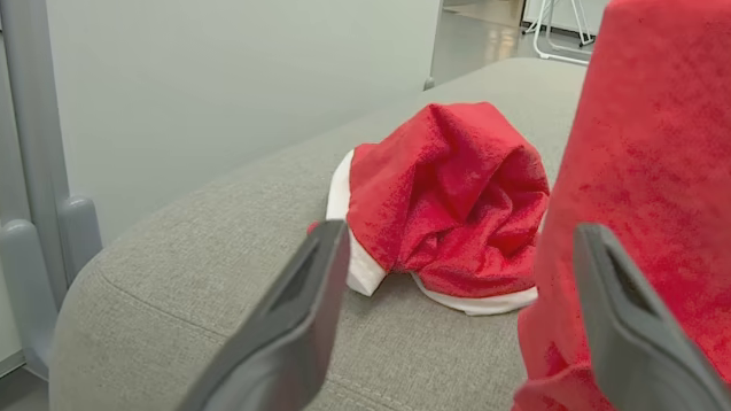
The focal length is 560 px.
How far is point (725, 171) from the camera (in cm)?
14.9
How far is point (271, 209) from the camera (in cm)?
43.2
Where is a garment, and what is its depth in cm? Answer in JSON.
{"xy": [436, 194], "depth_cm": 36.0}
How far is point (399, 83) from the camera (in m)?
1.308
